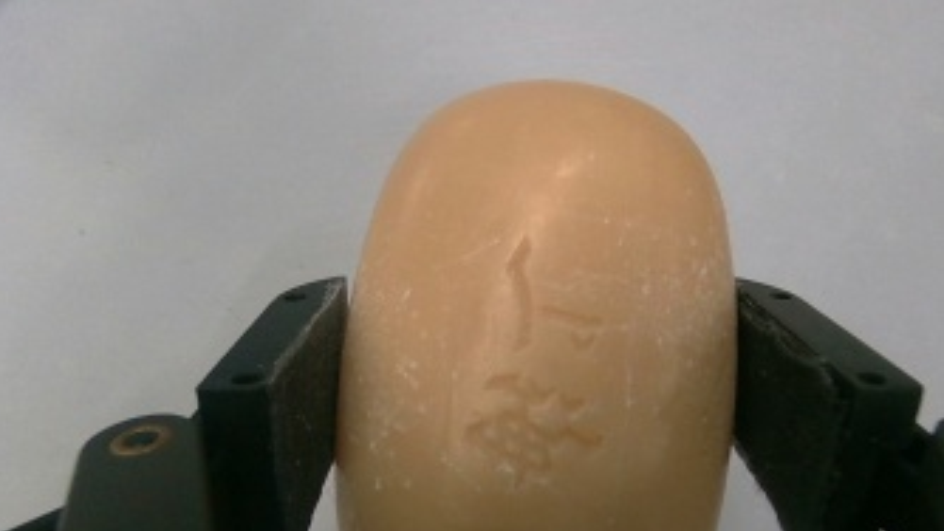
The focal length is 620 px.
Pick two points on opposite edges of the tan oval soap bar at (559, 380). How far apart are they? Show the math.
True span ≈ 5.8 cm
Edges: (342, 369), (734, 389)
Span in the image = √((734 - 342)² + (389 - 369)²) = 393 px
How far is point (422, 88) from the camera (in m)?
0.16
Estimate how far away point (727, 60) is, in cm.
16.3
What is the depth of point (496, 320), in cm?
8.0
